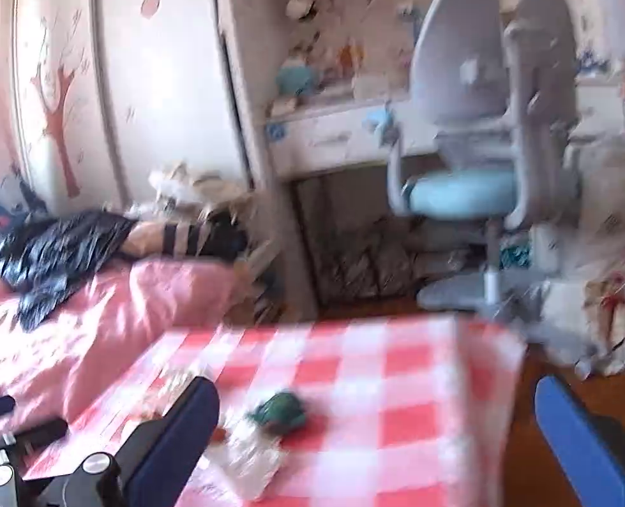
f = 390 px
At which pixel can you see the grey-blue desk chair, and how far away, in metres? (473, 162), 0.711 meters
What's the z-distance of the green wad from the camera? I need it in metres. roughly 0.357 meters
